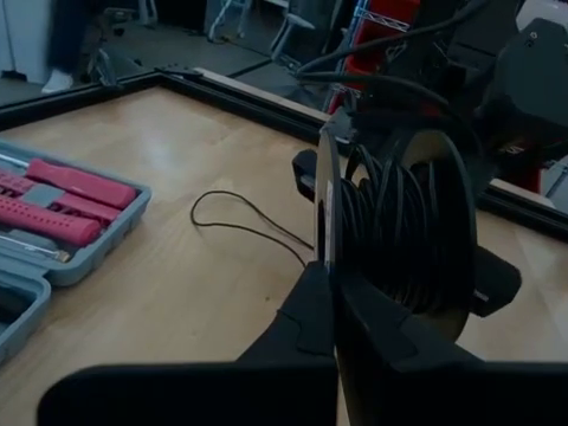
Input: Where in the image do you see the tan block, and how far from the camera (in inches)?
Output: can't see any tan block
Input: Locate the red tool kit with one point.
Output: (1, 225)
